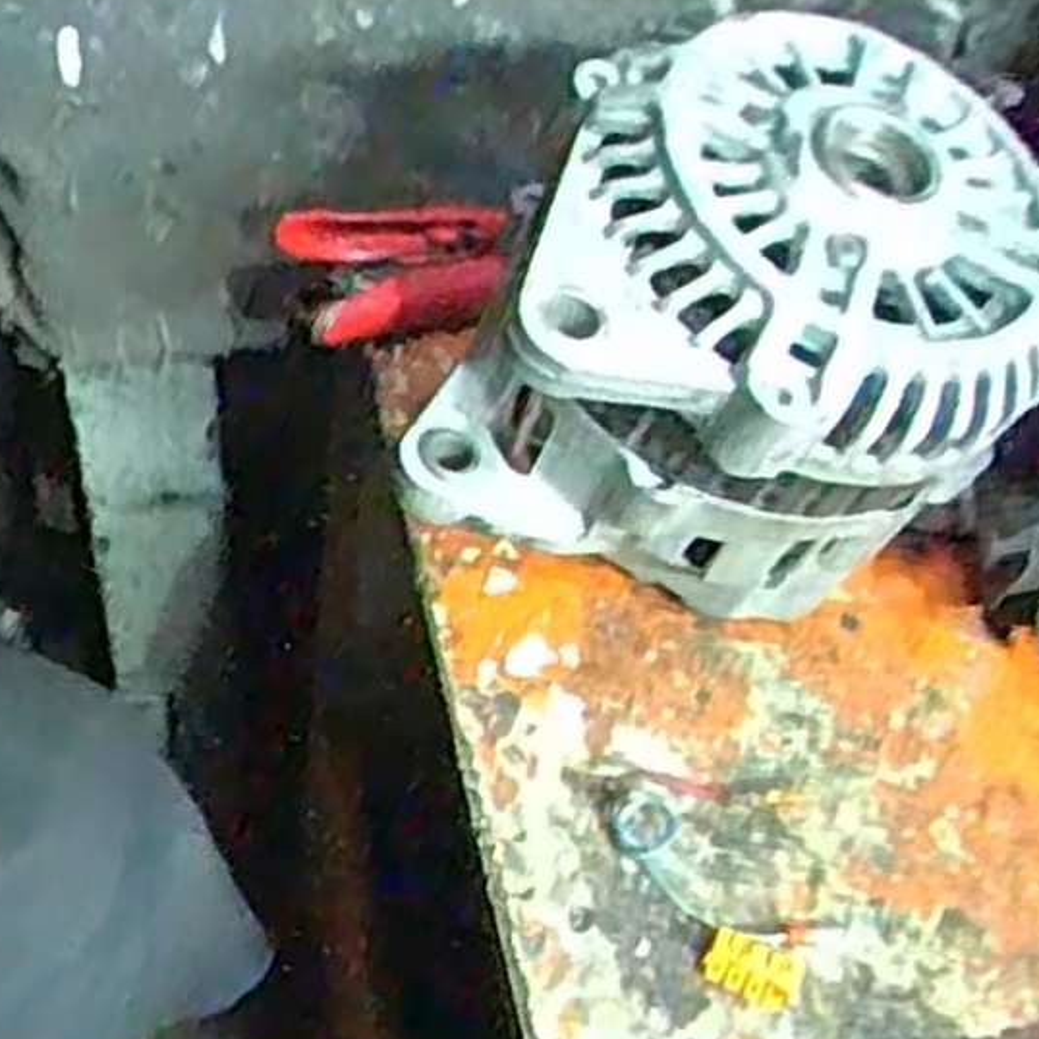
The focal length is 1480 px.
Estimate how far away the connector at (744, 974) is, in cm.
37.1
